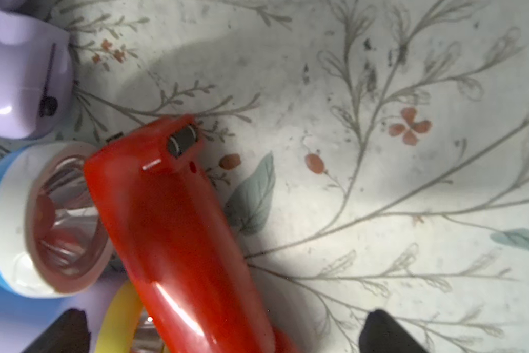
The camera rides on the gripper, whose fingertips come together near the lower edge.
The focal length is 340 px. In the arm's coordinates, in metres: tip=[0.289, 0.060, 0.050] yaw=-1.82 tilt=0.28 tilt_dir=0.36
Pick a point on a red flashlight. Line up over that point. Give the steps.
Red flashlight: pixel (177, 248)
Spot straight below the gripper: (237, 296)
Offset right in the image ≈ -0.018 m
Offset up in the image ≈ 0.016 m
Image right, in the arm's axes = (cos(yaw), sin(yaw)) = (cos(-1.82), sin(-1.82)) = (-0.247, -0.969)
Image up, in the arm's axes = (-sin(yaw), cos(yaw)) = (0.969, -0.247)
Move = offset right · image right + offset up · image up = -0.018 · (-0.247, -0.969) + 0.016 · (0.969, -0.247) = (0.020, 0.013) m
Target = tip + move = (0.289, 0.060) + (0.020, 0.013) = (0.309, 0.073) m
Distance to move = √(0.020² + 0.013²) = 0.024 m
Lined up before moving (within 0.02 m)? 0.024 ≥ 0.02, so no
